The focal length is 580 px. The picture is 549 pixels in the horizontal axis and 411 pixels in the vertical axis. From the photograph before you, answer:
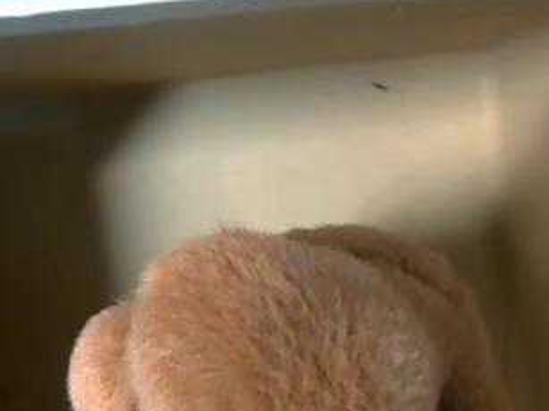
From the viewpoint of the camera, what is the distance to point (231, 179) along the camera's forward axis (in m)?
0.197

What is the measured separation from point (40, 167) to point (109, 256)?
0.036 m

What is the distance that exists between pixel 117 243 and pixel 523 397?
0.159m

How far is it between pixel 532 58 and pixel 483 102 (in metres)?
0.027

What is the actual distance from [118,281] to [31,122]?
58 mm

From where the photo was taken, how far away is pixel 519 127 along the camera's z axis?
0.618 ft

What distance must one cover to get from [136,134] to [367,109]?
78 millimetres

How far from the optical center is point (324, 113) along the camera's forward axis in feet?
0.649

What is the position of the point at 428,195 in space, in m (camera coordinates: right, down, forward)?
(0.055, -0.003, 0.203)

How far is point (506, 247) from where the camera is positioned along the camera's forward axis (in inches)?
8.09

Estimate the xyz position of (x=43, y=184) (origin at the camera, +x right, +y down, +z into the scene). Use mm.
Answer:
(-75, -6, 193)

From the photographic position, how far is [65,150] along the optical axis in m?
0.193

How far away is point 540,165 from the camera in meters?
0.179

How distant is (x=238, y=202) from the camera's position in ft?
0.650

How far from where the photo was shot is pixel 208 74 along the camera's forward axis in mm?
186

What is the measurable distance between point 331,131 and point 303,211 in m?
0.029

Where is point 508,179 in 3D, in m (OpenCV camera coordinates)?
(0.082, -0.009, 0.199)

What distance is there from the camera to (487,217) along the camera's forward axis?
0.673ft
